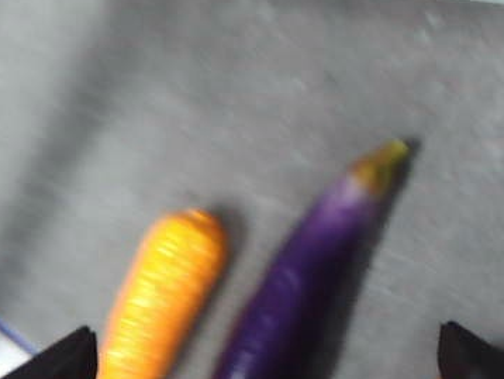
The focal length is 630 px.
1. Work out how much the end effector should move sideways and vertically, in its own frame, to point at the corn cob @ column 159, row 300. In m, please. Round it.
left: 0.06 m and down: 0.12 m
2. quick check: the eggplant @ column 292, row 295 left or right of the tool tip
right
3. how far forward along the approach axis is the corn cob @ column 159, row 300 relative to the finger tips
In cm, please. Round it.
22 cm
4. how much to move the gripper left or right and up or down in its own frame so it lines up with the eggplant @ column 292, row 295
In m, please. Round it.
right: 0.01 m and down: 0.09 m
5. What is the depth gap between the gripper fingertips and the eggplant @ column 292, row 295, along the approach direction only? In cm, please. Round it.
18 cm
